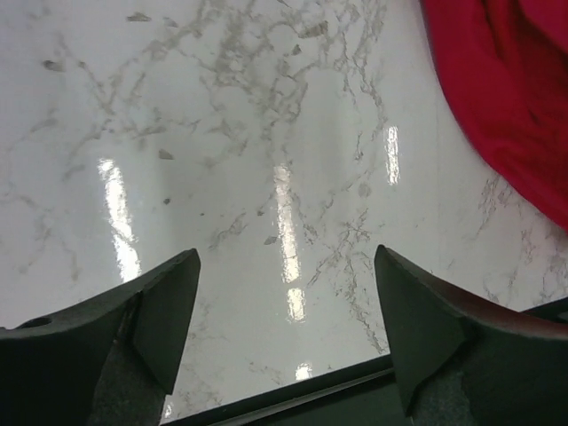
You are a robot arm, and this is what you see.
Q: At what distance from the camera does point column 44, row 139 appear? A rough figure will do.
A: Somewhere near 225 millimetres.
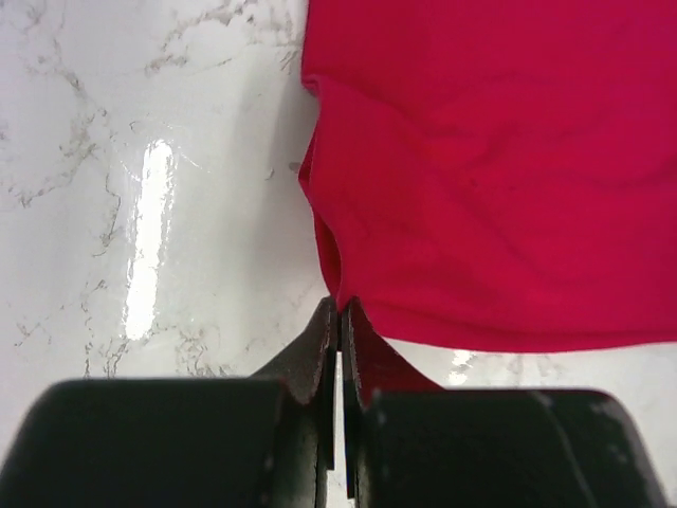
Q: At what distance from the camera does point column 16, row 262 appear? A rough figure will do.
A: Somewhere near 161 millimetres.
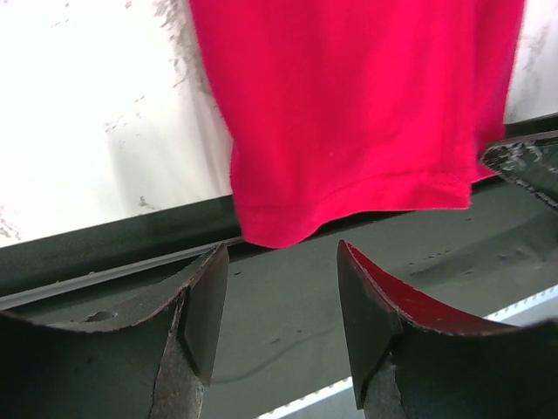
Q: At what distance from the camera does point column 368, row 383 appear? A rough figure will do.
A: Somewhere near 95 millimetres.
